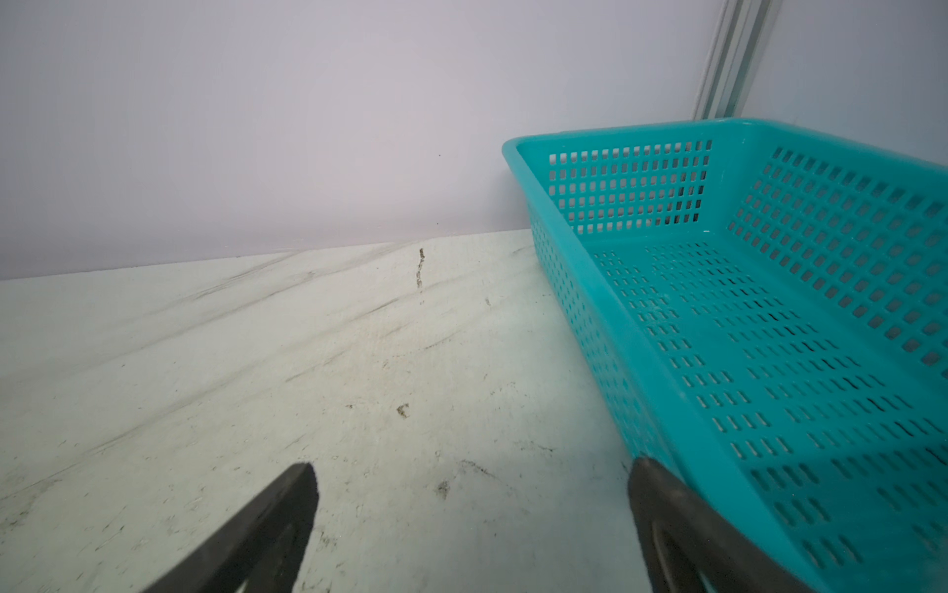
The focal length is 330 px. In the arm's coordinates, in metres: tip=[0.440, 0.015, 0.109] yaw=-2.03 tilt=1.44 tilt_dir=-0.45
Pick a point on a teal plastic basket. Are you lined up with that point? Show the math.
Teal plastic basket: pixel (564, 231)
Spot straight below the gripper: below the image
Offset right in the image ≈ 0.052 m
Offset up in the image ≈ 0.107 m
Image right, in the arm's axes = (cos(yaw), sin(yaw)) = (cos(-2.03), sin(-2.03)) = (-0.443, -0.896)
Image up, in the arm's axes = (-sin(yaw), cos(yaw)) = (0.896, -0.443)
Move = offset right · image right + offset up · image up = 0.052 · (-0.443, -0.896) + 0.107 · (0.896, -0.443) = (0.073, -0.094) m
Target = tip + move = (0.440, 0.015) + (0.073, -0.094) = (0.513, -0.079) m
Length of the move = √(0.073² + (-0.094)²) = 0.119 m
Lined up (within 0.02 m)? 0.119 ≥ 0.02, so no
